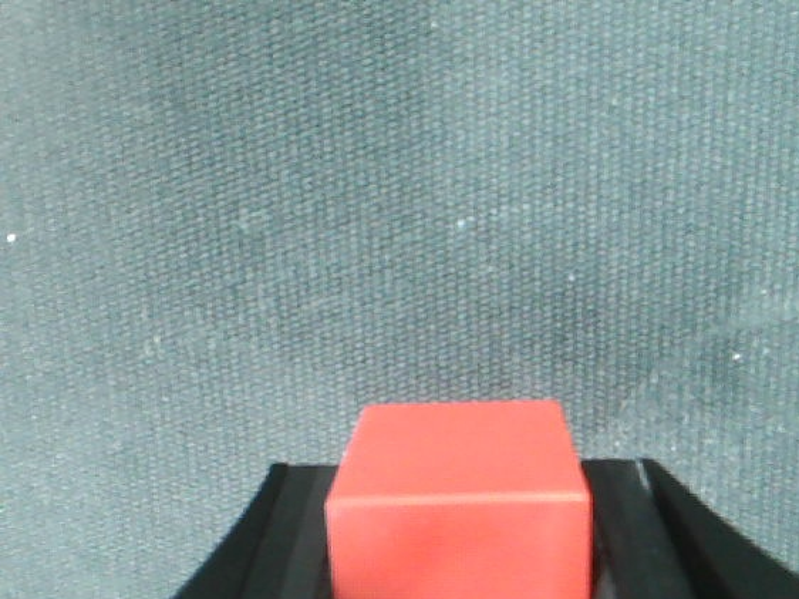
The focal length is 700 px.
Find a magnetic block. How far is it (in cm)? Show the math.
Location: (459, 501)
Edge pixels: (329, 542), (590, 542)
Apparent span = 590 - 329 = 261 px
Real span: about 3.3 cm
Depth = focal length * real span / apparent span = 700 * 3.3 / 261 = 8.9 cm
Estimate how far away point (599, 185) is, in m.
0.148
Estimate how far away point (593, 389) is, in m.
0.156
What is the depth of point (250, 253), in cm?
15.5
